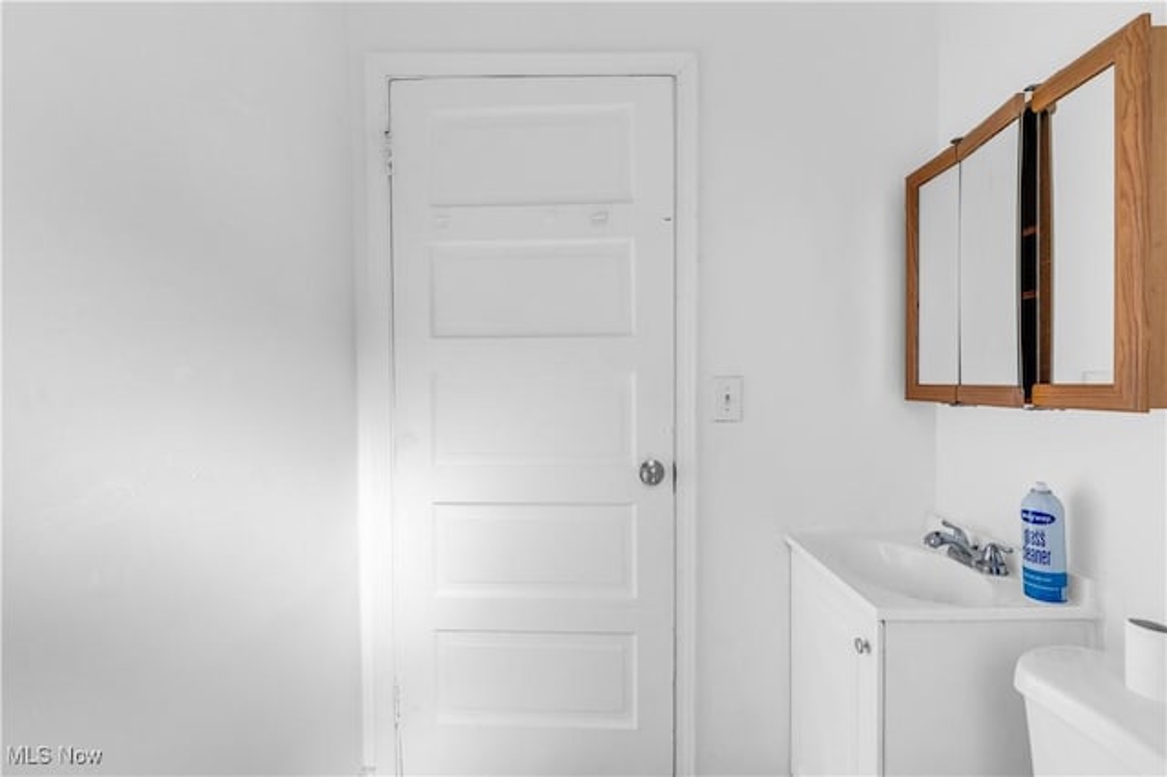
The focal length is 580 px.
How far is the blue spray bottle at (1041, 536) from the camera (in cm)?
110.8
